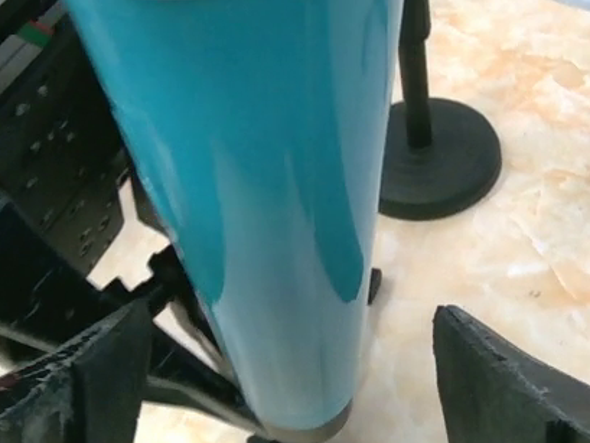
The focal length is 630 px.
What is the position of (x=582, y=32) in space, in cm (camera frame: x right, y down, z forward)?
(23.5, -15.4, 50.6)

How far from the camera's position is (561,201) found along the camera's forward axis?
40.6cm

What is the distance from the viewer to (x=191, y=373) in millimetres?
172

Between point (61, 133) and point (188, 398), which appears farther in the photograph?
point (188, 398)

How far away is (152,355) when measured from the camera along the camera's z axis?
0.165m

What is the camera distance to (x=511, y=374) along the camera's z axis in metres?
0.098

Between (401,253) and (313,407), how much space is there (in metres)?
0.269

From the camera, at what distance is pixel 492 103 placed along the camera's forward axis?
0.476 metres

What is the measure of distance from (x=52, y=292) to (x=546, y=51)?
0.472m

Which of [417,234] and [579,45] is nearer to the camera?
[417,234]

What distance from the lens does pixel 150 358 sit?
154mm

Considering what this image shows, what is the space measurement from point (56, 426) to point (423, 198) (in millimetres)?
348

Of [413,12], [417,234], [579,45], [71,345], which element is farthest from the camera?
[579,45]

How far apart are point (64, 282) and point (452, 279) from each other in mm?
294

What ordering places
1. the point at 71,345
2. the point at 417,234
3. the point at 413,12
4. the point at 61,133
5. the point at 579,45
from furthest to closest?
1. the point at 579,45
2. the point at 417,234
3. the point at 413,12
4. the point at 61,133
5. the point at 71,345

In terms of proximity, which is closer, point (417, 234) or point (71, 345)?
point (71, 345)

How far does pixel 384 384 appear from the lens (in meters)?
0.354

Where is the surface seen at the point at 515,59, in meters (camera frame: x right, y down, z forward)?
(0.178, -0.130, 0.502)

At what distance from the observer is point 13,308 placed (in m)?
0.125

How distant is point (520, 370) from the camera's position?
0.100 metres

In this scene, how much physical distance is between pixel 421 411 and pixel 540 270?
11.6cm

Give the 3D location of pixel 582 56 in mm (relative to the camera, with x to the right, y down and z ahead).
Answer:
(227, -130, 488)

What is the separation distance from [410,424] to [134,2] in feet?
1.033
